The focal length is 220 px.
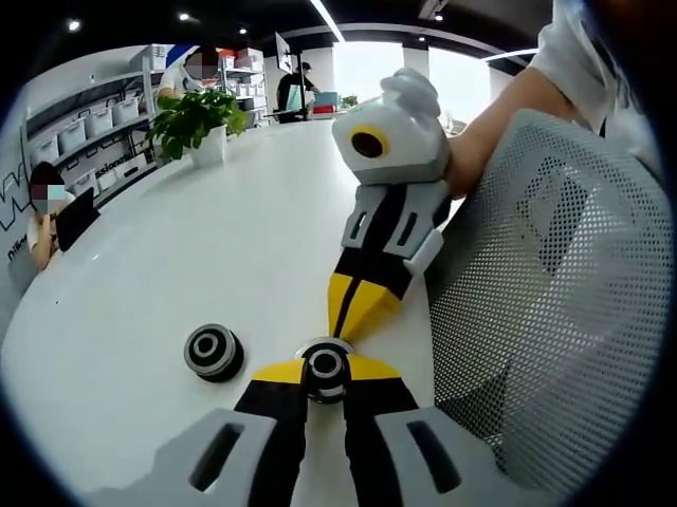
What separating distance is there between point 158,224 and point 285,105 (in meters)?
1.870

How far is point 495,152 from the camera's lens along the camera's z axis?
5.73 inches

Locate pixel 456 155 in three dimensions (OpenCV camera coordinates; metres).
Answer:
(0.104, -0.087, 0.157)

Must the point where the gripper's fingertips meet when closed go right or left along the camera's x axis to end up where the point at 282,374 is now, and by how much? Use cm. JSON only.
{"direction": "left", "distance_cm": 2.7}

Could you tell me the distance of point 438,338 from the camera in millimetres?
167

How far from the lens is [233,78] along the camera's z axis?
110.86 inches

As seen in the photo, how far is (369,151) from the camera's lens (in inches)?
5.49

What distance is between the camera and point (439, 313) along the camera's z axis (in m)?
0.180

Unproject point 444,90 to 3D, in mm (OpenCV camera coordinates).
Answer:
(2507, -3829, 3586)

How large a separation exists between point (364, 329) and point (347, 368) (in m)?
0.064

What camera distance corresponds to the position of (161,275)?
21.4 cm

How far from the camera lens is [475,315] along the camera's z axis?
146 millimetres

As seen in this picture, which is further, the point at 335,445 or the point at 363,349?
the point at 363,349

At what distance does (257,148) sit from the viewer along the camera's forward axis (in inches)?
28.96

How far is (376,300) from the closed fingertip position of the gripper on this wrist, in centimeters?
4.4

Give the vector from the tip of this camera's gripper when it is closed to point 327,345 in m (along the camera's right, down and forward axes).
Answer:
(-0.008, -0.003, 0.018)

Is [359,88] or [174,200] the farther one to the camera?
[359,88]

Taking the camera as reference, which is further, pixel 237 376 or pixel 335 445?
pixel 237 376

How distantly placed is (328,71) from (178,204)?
5446 mm

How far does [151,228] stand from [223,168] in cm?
31.9

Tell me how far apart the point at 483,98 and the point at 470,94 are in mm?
363

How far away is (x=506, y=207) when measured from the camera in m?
0.142

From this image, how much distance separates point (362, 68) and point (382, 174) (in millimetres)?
5583

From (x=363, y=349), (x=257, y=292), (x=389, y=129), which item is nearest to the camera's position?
(x=389, y=129)

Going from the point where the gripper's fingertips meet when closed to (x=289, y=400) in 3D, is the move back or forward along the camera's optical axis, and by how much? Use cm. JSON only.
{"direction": "back", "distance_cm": 4.4}

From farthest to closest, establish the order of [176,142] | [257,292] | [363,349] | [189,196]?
[176,142]
[189,196]
[257,292]
[363,349]

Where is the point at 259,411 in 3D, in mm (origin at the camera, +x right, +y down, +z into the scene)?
(-27, 54, 62)
